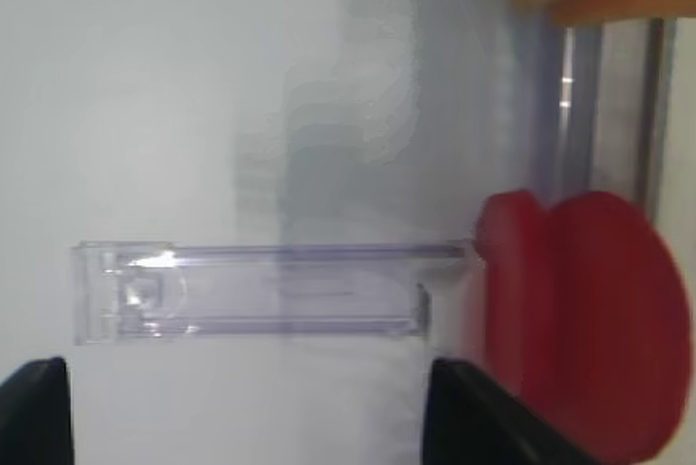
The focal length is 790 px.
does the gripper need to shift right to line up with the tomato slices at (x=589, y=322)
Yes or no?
yes
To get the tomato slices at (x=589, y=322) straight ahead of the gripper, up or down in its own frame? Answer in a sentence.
In the gripper's own frame, pointing straight at the tomato slices at (x=589, y=322) requires the gripper to move down.
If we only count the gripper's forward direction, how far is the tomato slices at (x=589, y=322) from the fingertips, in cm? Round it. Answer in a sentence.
Only counting the approach direction, the tomato slices at (x=589, y=322) are forward of the fingertip plane by 8 cm.
